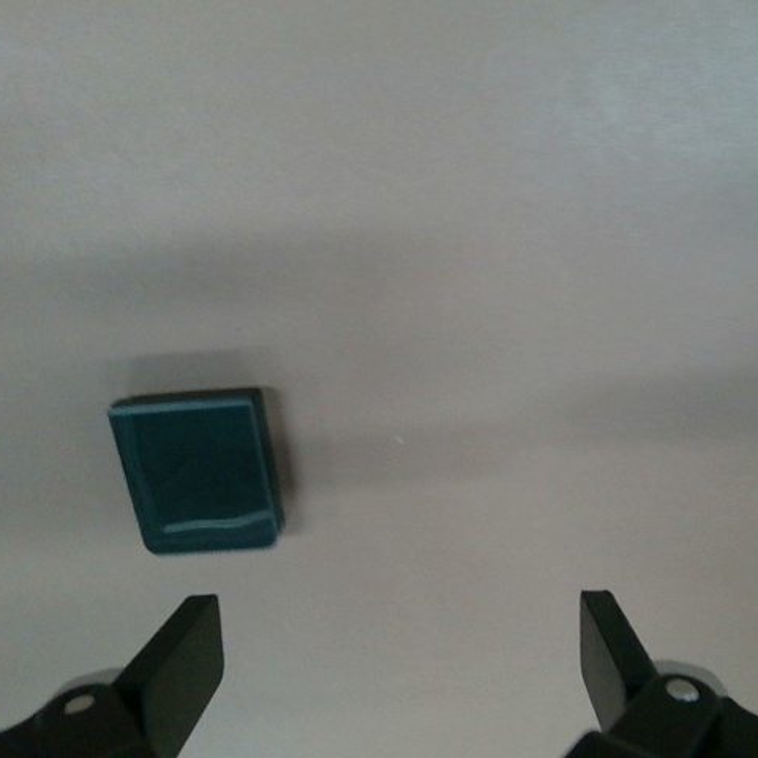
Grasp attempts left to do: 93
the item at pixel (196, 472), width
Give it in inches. 2.8 inches.
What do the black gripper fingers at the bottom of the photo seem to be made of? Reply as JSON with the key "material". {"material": "plastic"}
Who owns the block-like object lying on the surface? Can't tell from the photo
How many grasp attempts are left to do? There are 93 grasp attempts left to do.
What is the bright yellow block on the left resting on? It's dark teal, not yellow; a plain greyish surface
